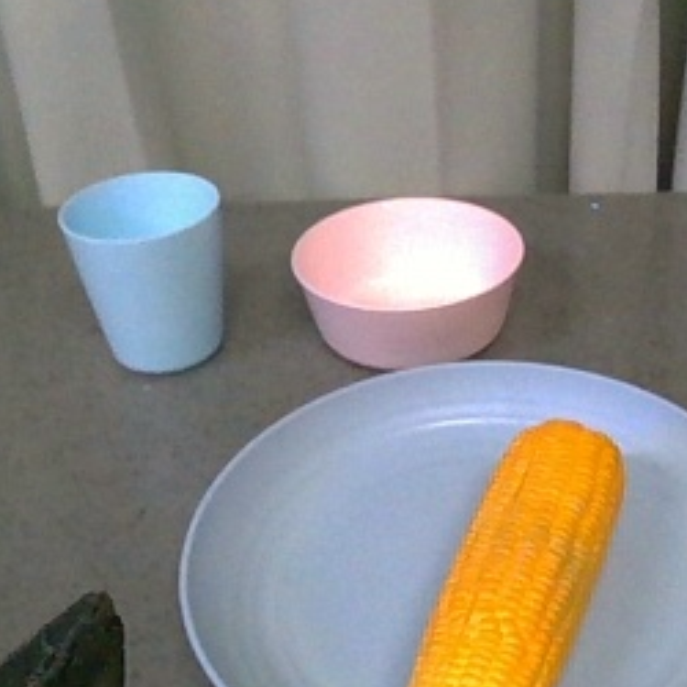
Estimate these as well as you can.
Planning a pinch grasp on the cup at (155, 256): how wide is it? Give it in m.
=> 0.064 meters
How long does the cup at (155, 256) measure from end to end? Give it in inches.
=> 4.0 inches
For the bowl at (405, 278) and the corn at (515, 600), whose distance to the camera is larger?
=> The bowl
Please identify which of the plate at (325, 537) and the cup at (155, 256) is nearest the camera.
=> The plate
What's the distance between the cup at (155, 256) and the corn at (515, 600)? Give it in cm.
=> 25.4 centimeters
